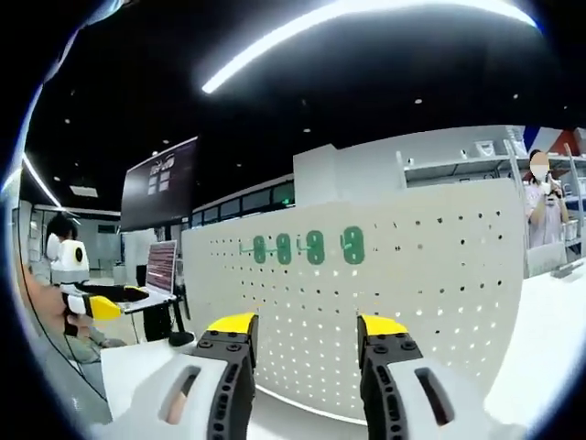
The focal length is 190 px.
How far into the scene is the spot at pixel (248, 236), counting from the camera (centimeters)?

31.9 cm, roughly.

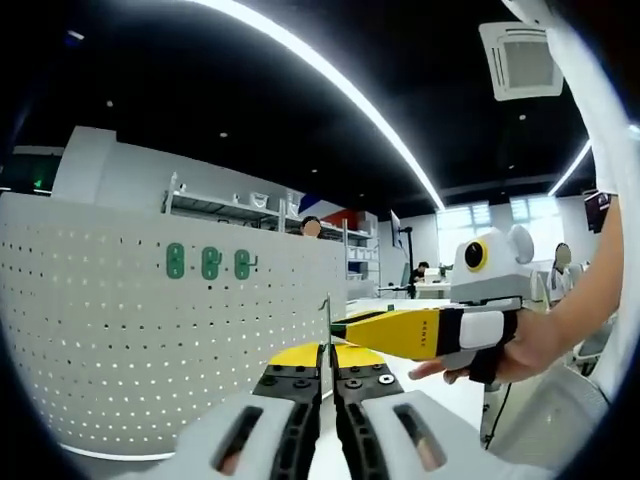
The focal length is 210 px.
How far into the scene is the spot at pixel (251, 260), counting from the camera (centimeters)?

30.9 cm, roughly.

